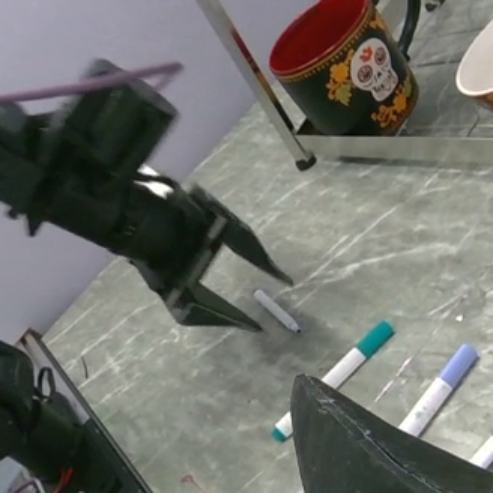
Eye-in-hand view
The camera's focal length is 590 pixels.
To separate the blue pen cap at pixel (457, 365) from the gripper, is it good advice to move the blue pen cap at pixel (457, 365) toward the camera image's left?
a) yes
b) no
b)
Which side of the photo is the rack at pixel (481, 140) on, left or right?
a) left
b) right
b)
